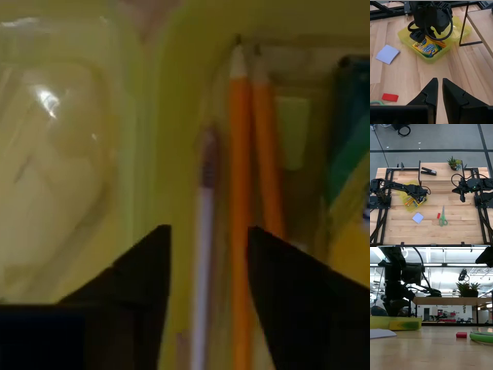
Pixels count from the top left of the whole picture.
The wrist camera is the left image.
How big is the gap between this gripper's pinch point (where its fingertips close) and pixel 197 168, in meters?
0.035

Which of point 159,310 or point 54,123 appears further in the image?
point 54,123

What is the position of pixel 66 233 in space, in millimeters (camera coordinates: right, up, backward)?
(-55, -23, -153)

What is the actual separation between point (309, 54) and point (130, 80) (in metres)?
0.067

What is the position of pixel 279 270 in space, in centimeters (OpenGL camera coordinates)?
(2.3, -2.1, -8.0)

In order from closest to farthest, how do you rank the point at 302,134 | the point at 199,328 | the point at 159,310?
1. the point at 159,310
2. the point at 302,134
3. the point at 199,328

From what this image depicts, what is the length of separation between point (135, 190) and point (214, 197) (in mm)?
34

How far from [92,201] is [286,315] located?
97 mm

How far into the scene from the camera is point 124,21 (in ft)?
0.415

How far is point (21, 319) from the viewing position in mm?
34

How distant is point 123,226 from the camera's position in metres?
0.144

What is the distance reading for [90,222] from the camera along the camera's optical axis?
0.488ft

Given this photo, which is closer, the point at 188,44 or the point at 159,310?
the point at 159,310

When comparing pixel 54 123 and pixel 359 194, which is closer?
pixel 359 194

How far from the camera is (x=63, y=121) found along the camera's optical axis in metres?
0.142

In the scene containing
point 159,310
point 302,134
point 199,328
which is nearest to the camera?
point 159,310

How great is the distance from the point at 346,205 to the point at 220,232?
1.95 inches

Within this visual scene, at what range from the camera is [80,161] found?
144 mm

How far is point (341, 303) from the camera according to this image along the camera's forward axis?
60mm

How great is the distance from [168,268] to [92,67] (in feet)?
0.290

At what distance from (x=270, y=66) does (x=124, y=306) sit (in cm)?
9.5

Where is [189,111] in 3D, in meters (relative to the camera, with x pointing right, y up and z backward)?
(0.002, 0.028, -0.128)

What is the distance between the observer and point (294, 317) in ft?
0.239

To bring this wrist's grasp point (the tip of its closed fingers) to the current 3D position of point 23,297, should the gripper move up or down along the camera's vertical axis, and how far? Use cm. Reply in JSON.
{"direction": "down", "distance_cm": 3.7}

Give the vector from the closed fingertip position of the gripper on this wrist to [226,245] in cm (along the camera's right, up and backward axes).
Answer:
(0.7, -0.4, -2.2)

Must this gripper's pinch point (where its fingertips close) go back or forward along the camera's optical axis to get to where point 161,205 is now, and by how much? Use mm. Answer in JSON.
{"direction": "forward", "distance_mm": 28}

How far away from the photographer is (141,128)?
134 millimetres
